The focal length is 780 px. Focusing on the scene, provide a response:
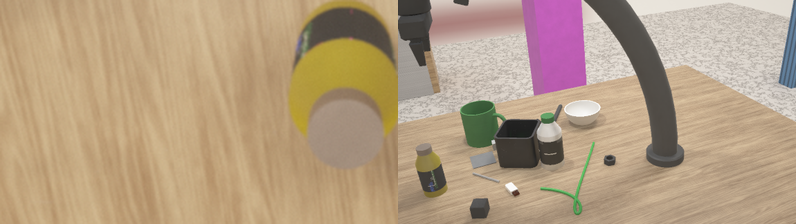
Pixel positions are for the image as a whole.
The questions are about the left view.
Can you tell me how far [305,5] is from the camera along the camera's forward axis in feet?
1.307

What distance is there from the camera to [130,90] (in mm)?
435

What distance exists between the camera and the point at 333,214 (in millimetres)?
444

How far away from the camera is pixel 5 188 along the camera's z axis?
1.551 feet

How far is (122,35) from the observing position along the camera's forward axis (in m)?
0.423

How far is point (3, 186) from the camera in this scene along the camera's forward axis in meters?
0.473

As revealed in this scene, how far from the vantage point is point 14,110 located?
452mm

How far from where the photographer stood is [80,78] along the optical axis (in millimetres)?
437

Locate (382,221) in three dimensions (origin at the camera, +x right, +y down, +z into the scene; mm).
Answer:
(104, 63, 441)

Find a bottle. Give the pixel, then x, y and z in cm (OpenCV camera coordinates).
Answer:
(345, 83), at (5.9, -1.2, 31.0)

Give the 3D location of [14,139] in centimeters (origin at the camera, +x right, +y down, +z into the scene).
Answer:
(-10.3, 1.5, 45.9)
